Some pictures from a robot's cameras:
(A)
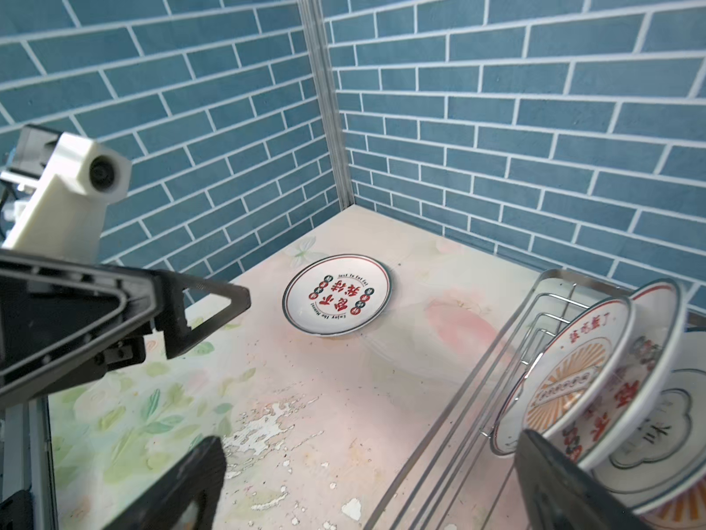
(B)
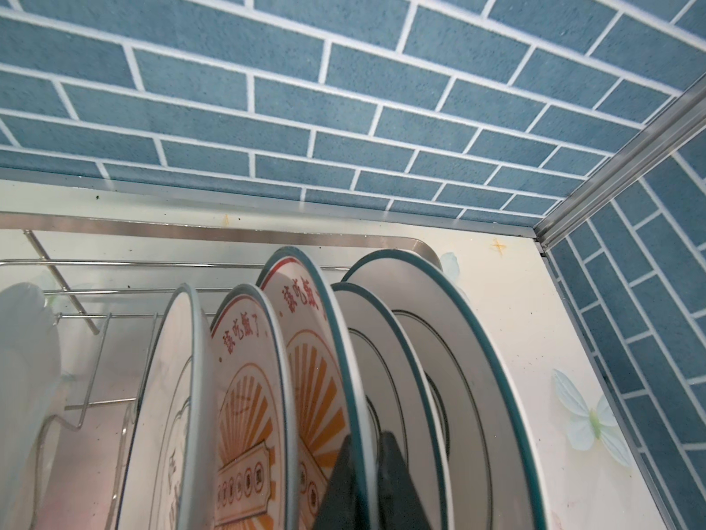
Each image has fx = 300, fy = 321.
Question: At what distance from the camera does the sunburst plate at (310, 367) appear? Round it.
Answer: Roughly 13 centimeters

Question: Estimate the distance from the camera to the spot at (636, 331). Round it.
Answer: Roughly 39 centimeters

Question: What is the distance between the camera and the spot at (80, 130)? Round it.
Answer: Roughly 31 centimeters

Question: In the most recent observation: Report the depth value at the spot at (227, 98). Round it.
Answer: Roughly 30 centimeters

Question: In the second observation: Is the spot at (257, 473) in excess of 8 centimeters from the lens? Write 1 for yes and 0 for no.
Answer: 1

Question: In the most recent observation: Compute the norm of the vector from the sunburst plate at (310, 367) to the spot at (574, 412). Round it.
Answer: Roughly 36 centimeters

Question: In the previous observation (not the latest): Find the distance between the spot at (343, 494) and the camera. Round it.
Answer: Roughly 32 centimeters

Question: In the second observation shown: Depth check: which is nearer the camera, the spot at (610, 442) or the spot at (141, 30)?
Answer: The spot at (141, 30)

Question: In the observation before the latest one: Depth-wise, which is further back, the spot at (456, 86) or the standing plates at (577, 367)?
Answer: The spot at (456, 86)

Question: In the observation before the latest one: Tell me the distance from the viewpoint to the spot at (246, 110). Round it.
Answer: Roughly 63 centimeters

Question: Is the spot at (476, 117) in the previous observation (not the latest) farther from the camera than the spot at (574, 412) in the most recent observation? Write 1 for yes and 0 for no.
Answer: 1

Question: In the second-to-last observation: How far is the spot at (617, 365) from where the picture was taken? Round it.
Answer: Roughly 19 centimeters

